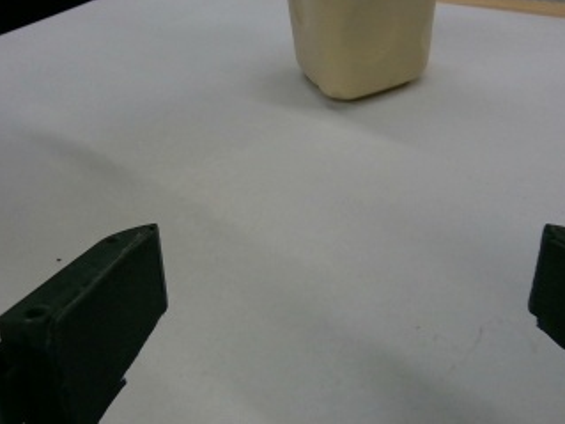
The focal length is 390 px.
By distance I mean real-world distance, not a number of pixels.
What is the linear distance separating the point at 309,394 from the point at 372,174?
0.120m

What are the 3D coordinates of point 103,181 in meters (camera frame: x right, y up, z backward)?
(-0.110, 0.019, -0.246)

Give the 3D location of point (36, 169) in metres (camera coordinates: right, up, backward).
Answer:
(-0.164, 0.028, -0.268)

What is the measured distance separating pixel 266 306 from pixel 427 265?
2.83 inches

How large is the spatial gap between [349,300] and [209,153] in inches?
5.46

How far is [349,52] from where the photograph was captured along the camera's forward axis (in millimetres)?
236

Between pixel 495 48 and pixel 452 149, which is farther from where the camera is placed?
pixel 495 48

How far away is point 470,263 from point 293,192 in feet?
0.316

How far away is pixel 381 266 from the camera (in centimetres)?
16.8

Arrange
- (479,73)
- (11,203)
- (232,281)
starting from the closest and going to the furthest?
(232,281)
(11,203)
(479,73)

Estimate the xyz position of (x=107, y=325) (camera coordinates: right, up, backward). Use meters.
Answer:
(-0.032, -0.021, -0.072)

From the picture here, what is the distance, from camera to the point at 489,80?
0.850 feet

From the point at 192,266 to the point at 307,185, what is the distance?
75 millimetres

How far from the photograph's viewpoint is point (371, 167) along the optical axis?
21.5 cm

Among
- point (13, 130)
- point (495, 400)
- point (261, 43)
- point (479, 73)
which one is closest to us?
point (495, 400)

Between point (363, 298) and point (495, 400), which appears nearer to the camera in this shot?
point (495, 400)

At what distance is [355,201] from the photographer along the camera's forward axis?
0.198 metres

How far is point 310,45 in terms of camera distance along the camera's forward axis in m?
0.255

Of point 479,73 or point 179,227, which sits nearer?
point 179,227

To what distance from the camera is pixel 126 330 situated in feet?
0.256

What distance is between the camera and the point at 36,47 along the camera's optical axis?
17.84 inches

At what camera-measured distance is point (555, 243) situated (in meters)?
0.078

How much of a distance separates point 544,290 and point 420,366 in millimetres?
66
